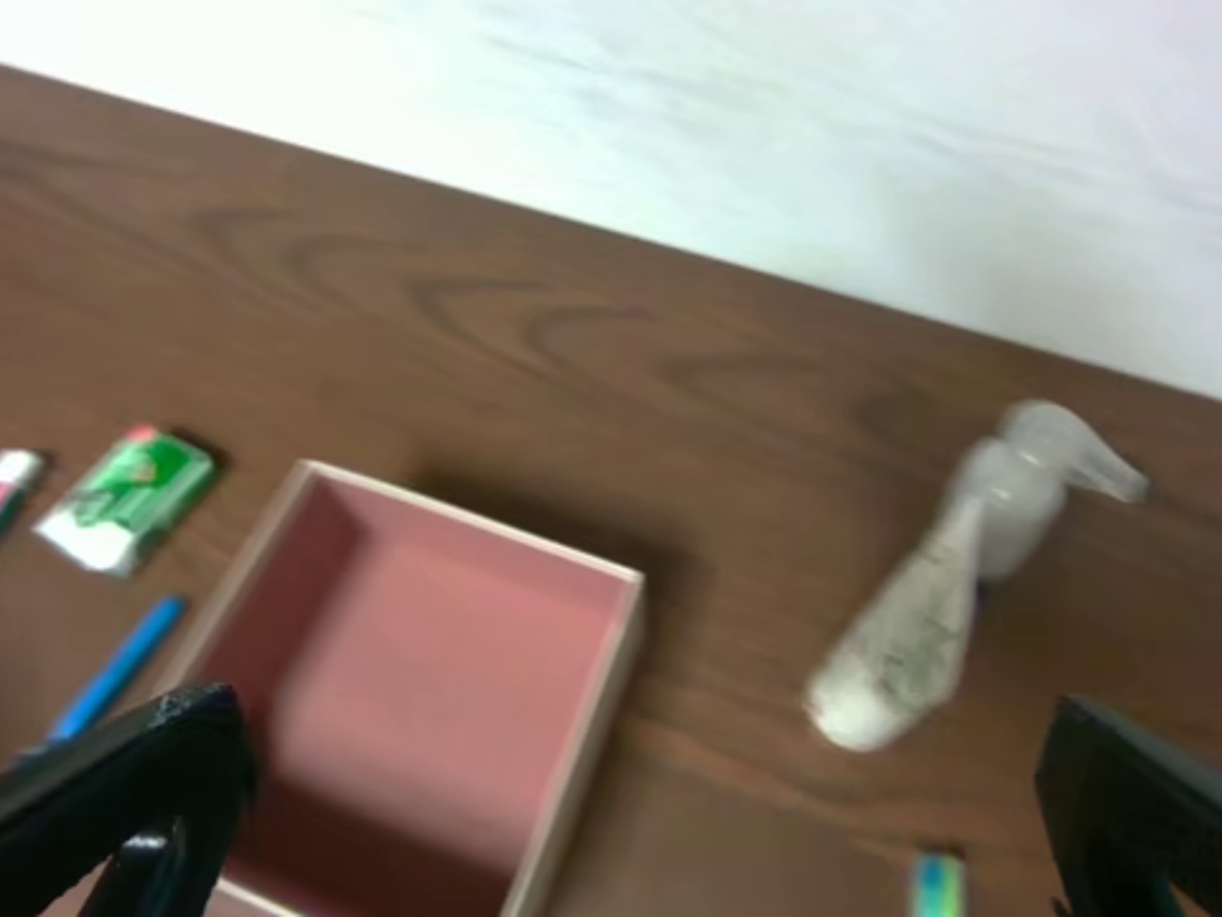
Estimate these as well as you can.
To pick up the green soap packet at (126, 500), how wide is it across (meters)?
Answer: For the green soap packet at (126, 500), the width is 0.061 m.
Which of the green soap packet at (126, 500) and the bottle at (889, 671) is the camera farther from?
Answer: As for the green soap packet at (126, 500) and the bottle at (889, 671), the farther away is the green soap packet.
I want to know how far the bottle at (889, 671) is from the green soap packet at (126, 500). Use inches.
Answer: From the bottle at (889, 671) to the green soap packet at (126, 500) it is 17.9 in.
